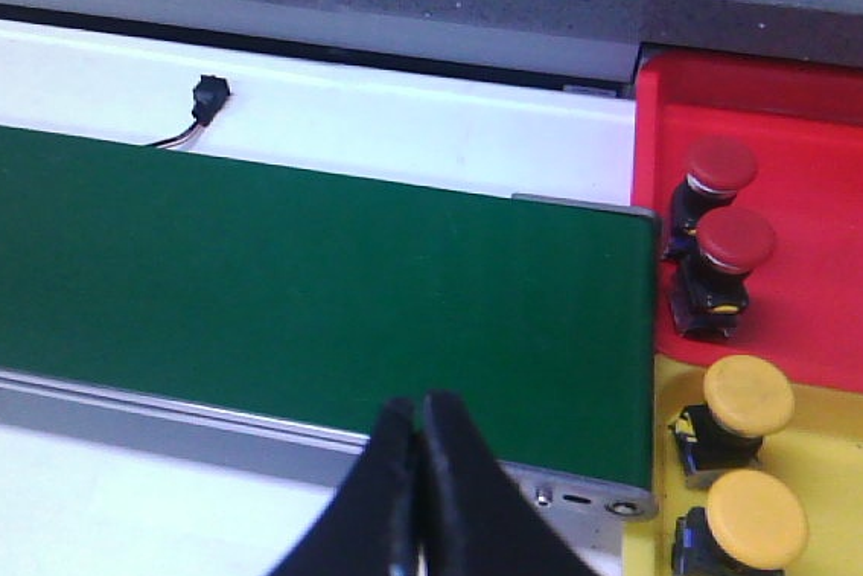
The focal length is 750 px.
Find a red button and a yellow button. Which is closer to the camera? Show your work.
Red button: pixel (735, 236), depth ≈ 37.7 cm
Yellow button: pixel (757, 517), depth ≈ 29.5 cm
Depths: 29.5 < 37.7
Closer: yellow button
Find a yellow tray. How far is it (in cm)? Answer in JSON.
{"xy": [840, 453], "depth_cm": 38.6}
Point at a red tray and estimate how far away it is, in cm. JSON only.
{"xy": [824, 130], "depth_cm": 52.8}
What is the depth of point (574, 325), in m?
0.36
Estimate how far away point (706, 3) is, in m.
0.47
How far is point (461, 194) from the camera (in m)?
0.41
